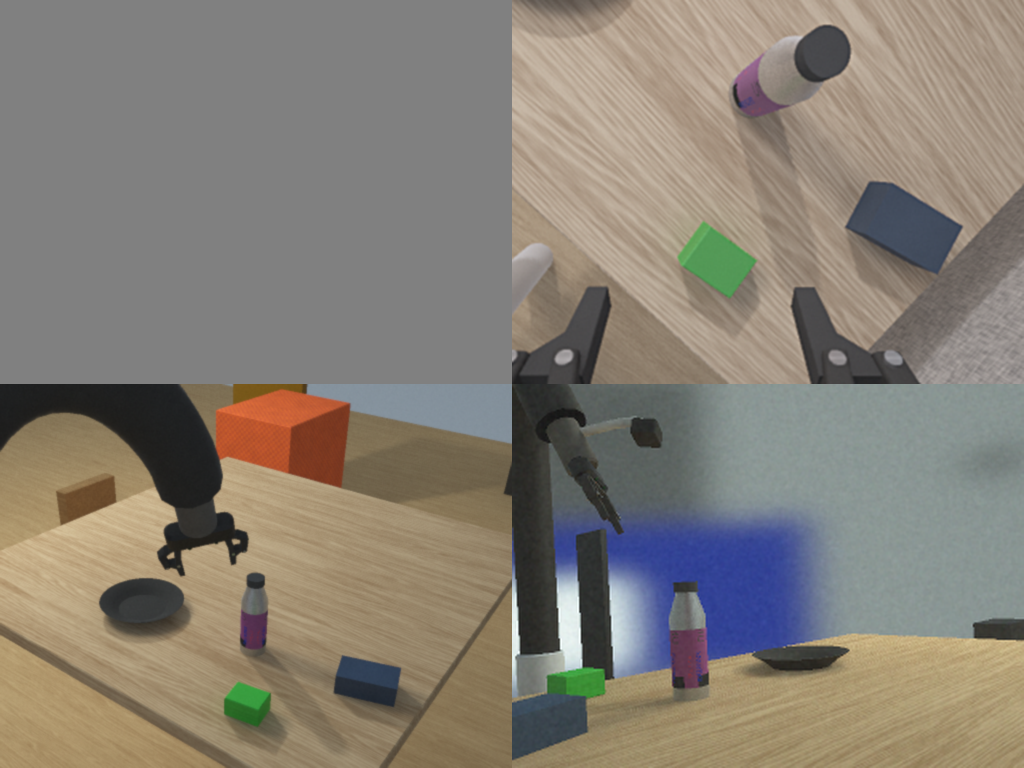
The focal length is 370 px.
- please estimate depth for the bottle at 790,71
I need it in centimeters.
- roughly 24.5 centimetres
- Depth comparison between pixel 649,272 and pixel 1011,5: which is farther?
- pixel 1011,5
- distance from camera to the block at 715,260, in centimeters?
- roughly 32.7 centimetres
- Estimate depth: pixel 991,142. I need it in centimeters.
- roughly 46.4 centimetres
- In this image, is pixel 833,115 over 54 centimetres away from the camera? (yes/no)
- no
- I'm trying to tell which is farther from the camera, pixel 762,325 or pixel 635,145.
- pixel 762,325
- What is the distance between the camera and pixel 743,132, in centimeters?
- roughly 36.1 centimetres
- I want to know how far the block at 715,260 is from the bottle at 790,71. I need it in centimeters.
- roughly 17.0 centimetres
